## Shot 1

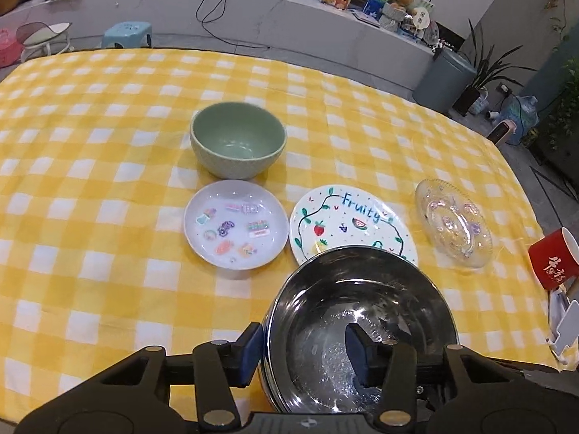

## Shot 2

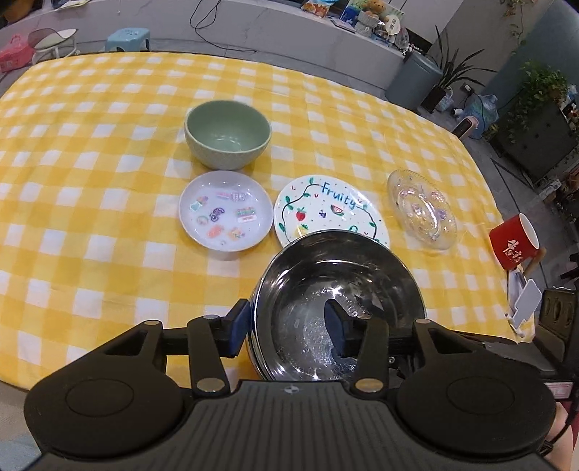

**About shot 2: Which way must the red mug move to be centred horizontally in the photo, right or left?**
left

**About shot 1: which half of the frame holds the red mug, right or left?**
right

